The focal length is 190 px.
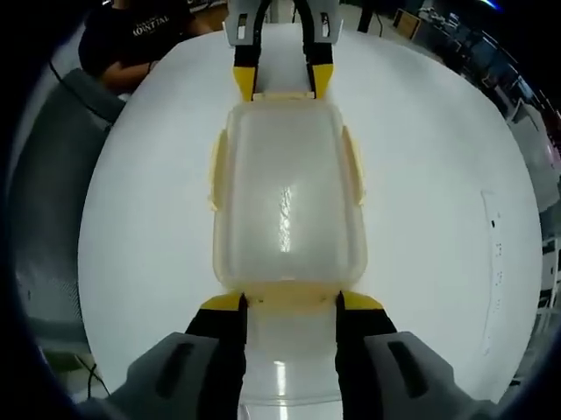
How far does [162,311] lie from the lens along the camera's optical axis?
118mm

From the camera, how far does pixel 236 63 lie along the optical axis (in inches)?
5.02

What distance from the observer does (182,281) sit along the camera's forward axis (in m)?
0.127

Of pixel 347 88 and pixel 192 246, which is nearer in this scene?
pixel 192 246

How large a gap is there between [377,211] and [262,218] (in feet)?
0.310

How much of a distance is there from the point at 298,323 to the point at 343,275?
48 mm

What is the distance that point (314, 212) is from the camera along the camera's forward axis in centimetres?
13.3

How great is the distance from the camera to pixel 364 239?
0.443 feet

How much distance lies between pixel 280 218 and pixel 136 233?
0.144m

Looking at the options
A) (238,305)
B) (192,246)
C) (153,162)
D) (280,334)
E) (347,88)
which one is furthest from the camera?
(347,88)

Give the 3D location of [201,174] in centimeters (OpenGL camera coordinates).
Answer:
(-7.8, 3.5, -15.2)

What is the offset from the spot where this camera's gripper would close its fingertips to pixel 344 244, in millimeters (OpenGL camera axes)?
(30, 33, -1)

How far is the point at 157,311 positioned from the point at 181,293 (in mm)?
37

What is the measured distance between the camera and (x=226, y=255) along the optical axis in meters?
0.125

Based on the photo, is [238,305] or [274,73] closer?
[238,305]

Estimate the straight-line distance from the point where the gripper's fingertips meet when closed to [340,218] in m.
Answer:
0.059

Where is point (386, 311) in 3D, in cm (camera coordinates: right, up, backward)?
(8.1, -8.1, -12.1)

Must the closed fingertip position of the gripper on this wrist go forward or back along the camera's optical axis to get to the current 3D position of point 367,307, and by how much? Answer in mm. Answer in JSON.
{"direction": "back", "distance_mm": 44}

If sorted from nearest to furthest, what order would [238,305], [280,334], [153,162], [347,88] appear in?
[238,305], [280,334], [153,162], [347,88]

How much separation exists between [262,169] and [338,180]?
60mm

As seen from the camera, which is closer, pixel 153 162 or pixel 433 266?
pixel 433 266

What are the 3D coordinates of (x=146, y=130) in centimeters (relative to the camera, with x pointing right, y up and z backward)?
(-18.4, 10.8, -17.2)

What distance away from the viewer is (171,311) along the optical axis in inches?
4.67

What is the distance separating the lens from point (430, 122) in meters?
0.180

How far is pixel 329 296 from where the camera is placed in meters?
0.117

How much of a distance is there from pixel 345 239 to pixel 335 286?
1.38 inches

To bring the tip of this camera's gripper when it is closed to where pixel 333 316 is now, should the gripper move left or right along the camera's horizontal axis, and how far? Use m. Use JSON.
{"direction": "right", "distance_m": 0.022}
